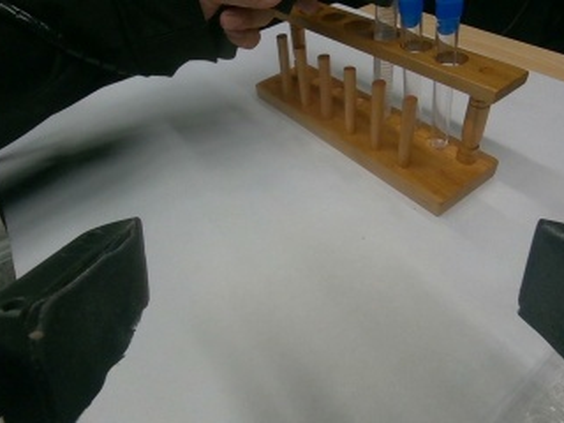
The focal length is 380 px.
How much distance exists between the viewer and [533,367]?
0.192 meters

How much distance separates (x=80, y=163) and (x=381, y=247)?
294 millimetres

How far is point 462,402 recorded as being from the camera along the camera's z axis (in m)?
0.185

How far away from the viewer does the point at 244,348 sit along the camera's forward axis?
0.723 feet

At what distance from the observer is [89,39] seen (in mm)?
277

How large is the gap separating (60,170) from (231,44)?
20.2 centimetres

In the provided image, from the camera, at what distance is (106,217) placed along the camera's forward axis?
1.030 feet

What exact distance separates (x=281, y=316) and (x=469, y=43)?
1.493 feet

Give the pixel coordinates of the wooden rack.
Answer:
[388,133]

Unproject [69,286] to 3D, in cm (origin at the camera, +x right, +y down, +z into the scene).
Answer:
(-3.4, 1.2, 6.3)

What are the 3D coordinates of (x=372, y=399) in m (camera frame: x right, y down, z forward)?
(0.046, 0.096, 0.192)

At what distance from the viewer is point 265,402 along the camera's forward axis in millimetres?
198

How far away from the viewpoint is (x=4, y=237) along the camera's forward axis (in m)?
1.276

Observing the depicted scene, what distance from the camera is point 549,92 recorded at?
14.12 inches

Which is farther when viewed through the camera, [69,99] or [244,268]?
[69,99]

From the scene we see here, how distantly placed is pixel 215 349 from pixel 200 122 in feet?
0.814

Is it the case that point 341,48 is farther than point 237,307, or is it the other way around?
point 341,48

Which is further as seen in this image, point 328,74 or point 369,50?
point 328,74
